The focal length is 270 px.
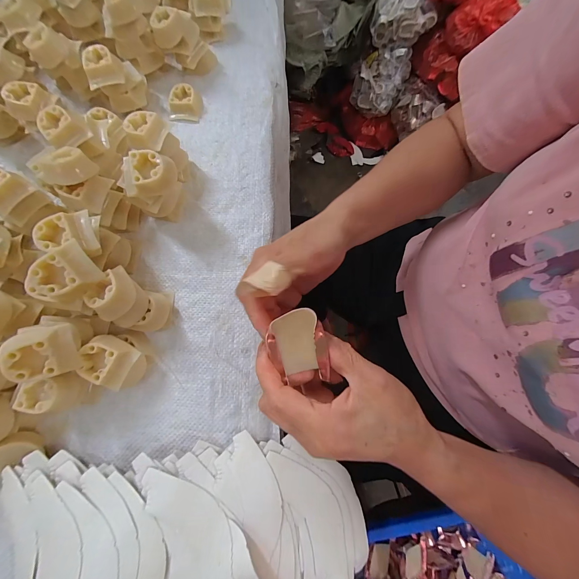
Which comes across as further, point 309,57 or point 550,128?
point 309,57

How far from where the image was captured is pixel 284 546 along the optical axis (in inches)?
8.61

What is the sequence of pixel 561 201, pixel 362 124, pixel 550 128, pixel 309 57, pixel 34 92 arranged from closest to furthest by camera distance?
1. pixel 561 201
2. pixel 550 128
3. pixel 34 92
4. pixel 309 57
5. pixel 362 124

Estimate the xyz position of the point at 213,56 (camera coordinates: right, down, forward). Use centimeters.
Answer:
(-10.0, -30.9, 35.3)

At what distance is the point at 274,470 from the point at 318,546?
70mm

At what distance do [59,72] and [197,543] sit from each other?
50.5 centimetres

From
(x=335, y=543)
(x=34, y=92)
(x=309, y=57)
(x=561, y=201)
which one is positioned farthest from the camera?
(x=309, y=57)

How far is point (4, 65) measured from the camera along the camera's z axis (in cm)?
29.7

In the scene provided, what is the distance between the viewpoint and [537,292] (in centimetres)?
18.4

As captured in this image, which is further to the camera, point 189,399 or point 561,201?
point 189,399

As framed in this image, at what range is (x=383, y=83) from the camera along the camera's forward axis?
986mm

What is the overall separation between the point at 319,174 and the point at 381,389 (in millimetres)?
1128

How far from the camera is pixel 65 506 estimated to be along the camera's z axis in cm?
21.1

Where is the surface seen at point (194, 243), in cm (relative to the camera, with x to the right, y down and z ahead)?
(-10.6, -5.2, 29.7)

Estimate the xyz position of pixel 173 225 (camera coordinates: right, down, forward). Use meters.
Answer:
(-0.133, -0.073, 0.305)

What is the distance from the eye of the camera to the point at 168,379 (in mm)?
261

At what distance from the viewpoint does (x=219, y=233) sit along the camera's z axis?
0.979 ft

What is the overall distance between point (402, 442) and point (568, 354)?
11.4cm

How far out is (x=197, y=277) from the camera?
0.29 meters

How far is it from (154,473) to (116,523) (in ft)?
0.13

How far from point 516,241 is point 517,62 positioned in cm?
13.7

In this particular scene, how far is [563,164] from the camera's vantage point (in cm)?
16.8

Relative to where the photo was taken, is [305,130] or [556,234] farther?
[305,130]
